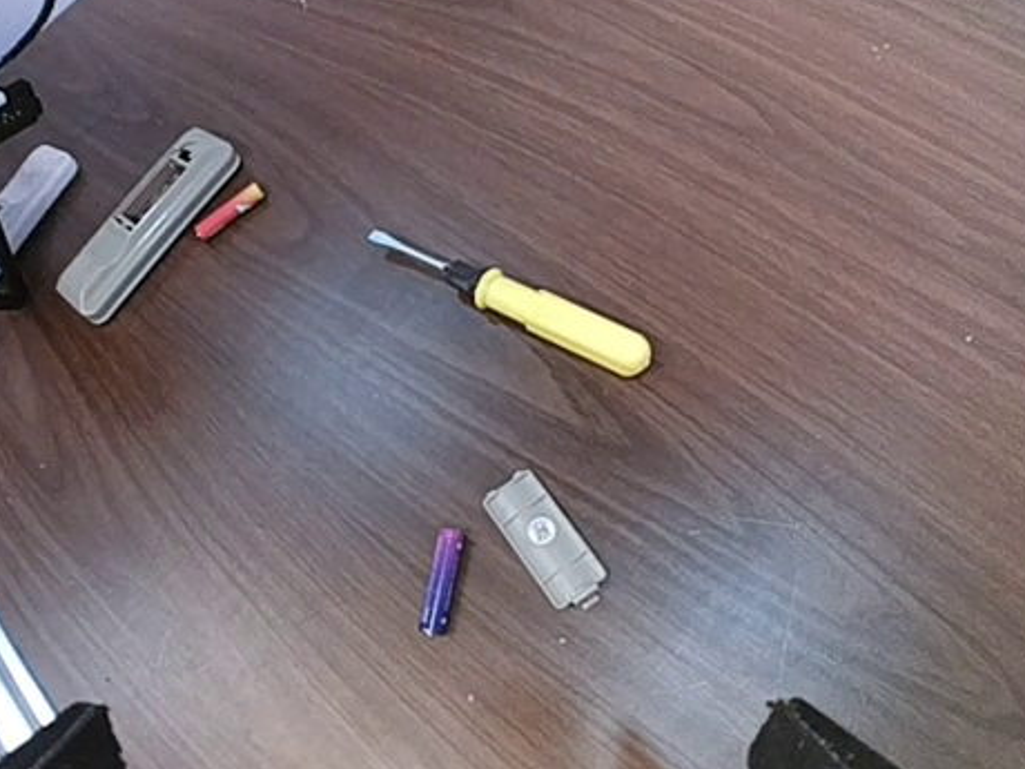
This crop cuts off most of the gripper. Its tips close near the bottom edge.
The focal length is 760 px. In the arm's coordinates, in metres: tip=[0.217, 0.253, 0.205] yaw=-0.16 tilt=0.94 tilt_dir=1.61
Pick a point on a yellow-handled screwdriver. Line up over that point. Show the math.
Yellow-handled screwdriver: pixel (584, 333)
Spot straight below the gripper: (575, 738)
Error right in the picture: about 0.018 m
Error up in the picture: about 0.162 m
Picture right, in the arm's axes = (cos(yaw), sin(yaw)) = (cos(-0.16), sin(-0.16)) = (0.987, -0.159)
Picture up, in the arm's axes = (-sin(yaw), cos(yaw)) = (0.159, 0.987)
Move = error right * picture right + error up * picture up = 0.018 * (0.987, -0.159) + 0.162 * (0.159, 0.987) = (0.044, 0.157) m
New position = tip + move = (0.217, 0.253) + (0.044, 0.157) = (0.261, 0.410) m
Length of the move = sqrt(0.044^2 + 0.157^2) = 0.163 m
Lined up to begin with (within 0.02 m)? 0.163 >= 0.02, so no
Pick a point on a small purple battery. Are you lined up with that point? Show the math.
Small purple battery: pixel (451, 540)
Spot straight below the gripper: (575, 738)
Error right in the picture: about -0.044 m
Error up in the picture: about 0.082 m
Picture right, in the arm's axes = (cos(yaw), sin(yaw)) = (cos(-0.16), sin(-0.16)) = (0.987, -0.159)
Picture up, in the arm's axes = (-sin(yaw), cos(yaw)) = (0.159, 0.987)
Move = error right * picture right + error up * picture up = -0.044 * (0.987, -0.159) + 0.082 * (0.159, 0.987) = (-0.030, 0.088) m
New position = tip + move = (0.217, 0.253) + (-0.030, 0.088) = (0.187, 0.341) m
Length of the move = sqrt((-0.030)^2 + 0.088^2) = 0.093 m
Lined up (within 0.02 m)? 0.093 >= 0.02, so no
